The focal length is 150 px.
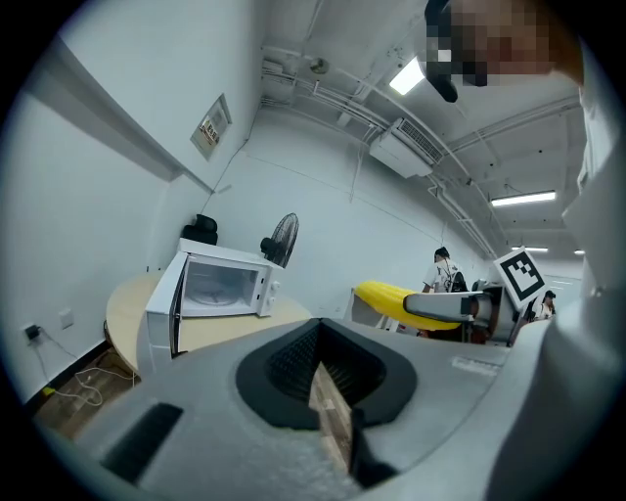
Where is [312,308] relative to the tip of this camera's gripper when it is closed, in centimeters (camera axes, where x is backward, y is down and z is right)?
(-196.1, 85.3, -6.2)

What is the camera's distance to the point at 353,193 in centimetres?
218.4

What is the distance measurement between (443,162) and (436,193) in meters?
0.571

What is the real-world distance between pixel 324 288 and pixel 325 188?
1458mm

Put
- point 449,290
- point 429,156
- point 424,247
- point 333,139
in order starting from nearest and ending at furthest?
point 449,290 < point 429,156 < point 333,139 < point 424,247

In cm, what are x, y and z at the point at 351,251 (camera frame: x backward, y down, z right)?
(-220.5, 7.2, 54.0)

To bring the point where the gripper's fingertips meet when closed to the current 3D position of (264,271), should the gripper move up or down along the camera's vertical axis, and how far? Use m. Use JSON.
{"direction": "down", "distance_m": 0.056}

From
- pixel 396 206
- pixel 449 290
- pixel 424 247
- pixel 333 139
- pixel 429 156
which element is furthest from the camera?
pixel 424 247

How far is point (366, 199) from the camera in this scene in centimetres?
225.3

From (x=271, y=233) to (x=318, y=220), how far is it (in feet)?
2.183

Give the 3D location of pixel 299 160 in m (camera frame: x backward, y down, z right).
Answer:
(-1.934, -1.241, -0.235)

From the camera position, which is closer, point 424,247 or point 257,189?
point 257,189

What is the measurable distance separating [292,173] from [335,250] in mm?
1261

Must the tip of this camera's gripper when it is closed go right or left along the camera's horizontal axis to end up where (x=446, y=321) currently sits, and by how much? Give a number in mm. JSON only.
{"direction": "right", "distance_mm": 138}

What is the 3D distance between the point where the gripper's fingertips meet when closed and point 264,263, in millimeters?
588

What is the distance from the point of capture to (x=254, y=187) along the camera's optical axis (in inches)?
70.23

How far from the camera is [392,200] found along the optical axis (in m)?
2.409

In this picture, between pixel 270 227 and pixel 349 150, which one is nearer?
pixel 270 227

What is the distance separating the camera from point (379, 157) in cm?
205.9

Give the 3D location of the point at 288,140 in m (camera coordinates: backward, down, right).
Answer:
(-1.867, -1.570, -0.412)

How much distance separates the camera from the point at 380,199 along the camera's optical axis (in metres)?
2.330

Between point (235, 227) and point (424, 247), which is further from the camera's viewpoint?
point (424, 247)

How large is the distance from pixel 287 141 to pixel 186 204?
1585 mm

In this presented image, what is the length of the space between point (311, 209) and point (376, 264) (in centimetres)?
137.7

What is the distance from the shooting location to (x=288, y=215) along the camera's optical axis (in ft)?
4.738

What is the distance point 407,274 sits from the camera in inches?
101.09

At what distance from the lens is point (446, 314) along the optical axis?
0.120 m
